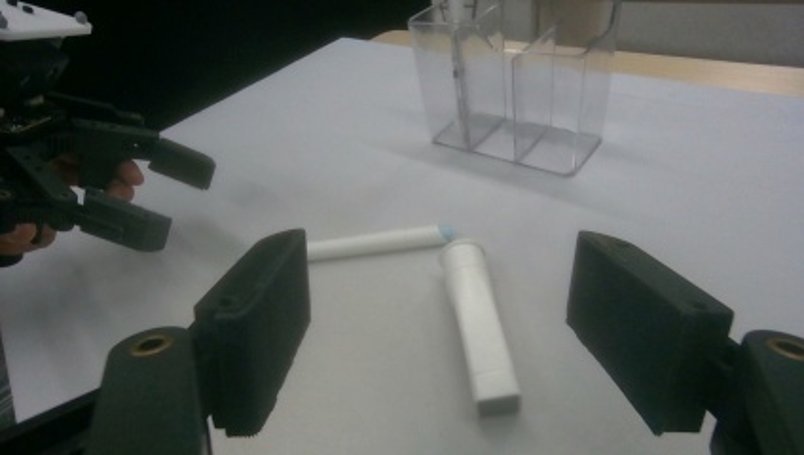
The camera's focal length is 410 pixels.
Input: Tell me how long the white tube near (x=492, y=378) is, end to end. In cm, please. Reply in plain English.
Output: I make the white tube near (x=492, y=378) about 8.9 cm.
Input: check: width of the white tube near (x=492, y=378) < 3 cm?
Output: yes
